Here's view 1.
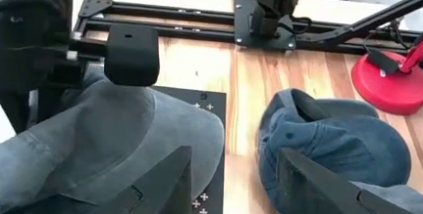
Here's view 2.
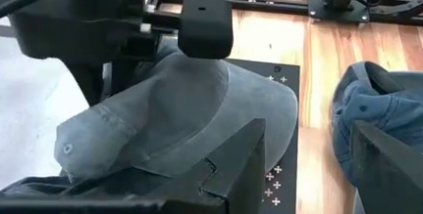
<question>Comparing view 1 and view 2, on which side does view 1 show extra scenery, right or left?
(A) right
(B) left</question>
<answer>(A) right</answer>
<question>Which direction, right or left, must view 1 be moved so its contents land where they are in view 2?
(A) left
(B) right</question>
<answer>(B) right</answer>
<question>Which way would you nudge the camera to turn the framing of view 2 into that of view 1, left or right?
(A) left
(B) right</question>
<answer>(B) right</answer>
